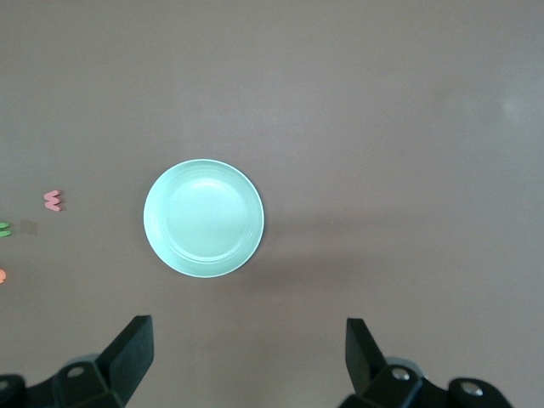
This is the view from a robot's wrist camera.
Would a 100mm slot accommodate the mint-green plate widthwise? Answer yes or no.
no
